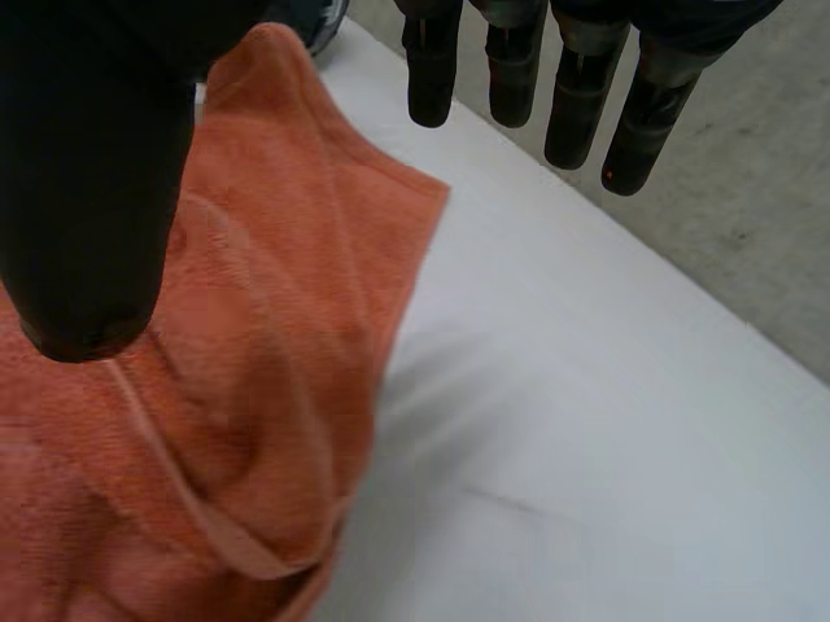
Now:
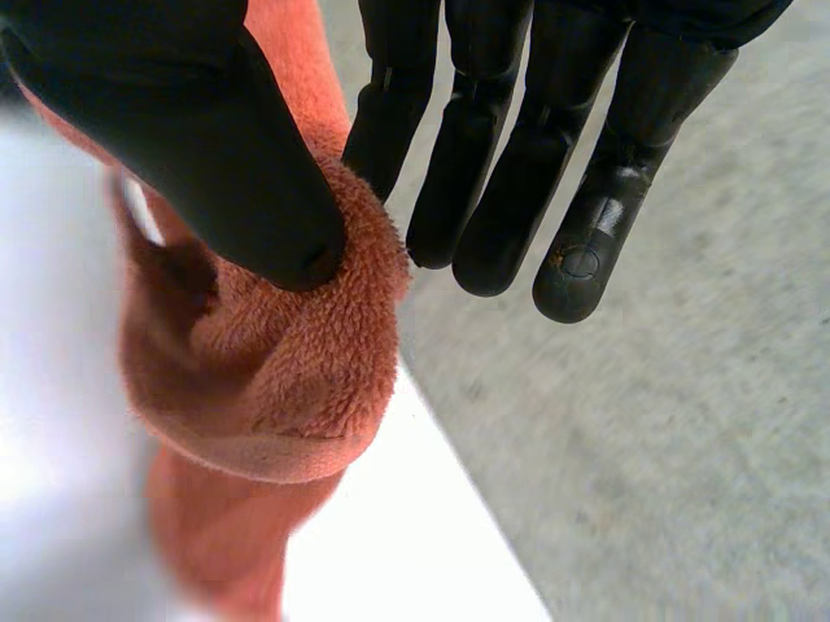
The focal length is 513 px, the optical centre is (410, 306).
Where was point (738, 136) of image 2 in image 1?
out of view
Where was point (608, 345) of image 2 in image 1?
out of view
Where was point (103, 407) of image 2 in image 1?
[428, 308]
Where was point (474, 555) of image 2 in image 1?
[806, 404]
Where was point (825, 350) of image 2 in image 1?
out of view
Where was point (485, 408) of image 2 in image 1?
[758, 252]
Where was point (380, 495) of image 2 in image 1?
[688, 356]
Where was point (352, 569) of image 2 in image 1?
[701, 423]
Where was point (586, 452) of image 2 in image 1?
out of view
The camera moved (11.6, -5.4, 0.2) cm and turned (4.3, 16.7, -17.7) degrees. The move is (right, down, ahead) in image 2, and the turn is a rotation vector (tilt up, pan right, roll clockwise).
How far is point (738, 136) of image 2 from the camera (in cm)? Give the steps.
In image 1: out of view, so can't triangulate
Depth by eye ≈ 55.4 cm
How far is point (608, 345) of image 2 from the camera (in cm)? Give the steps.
In image 1: out of view, so can't triangulate
Depth by eye ≈ 61.6 cm
